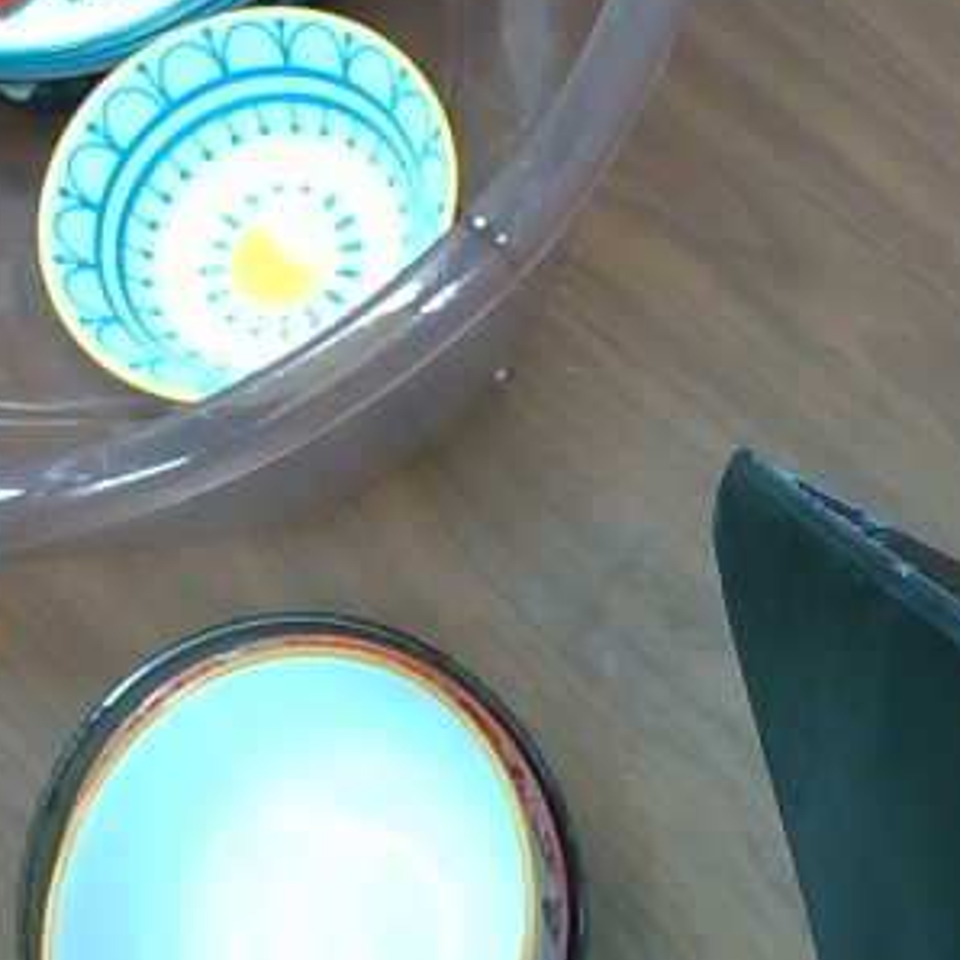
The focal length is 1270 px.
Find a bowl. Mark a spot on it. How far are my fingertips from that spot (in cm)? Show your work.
Where the fingertips would meet: at (348, 488), depth ≈ 14.9 cm
Bowl: at (304, 877), depth ≈ 29.7 cm
Forward = object depth − fingertip depth = 29.7 − 14.9 = 14.8 cm
Right of the fingertips ≈ -1.2 cm
Down from the fingertips ≈ 10.9 cm
Straight-line distance = √(forward² + right² + down²) = √(14.8² + (-1.2)² + 10.9²) = 18.4 cm
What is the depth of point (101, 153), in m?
0.380
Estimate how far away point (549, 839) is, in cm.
26.7
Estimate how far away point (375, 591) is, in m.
0.368
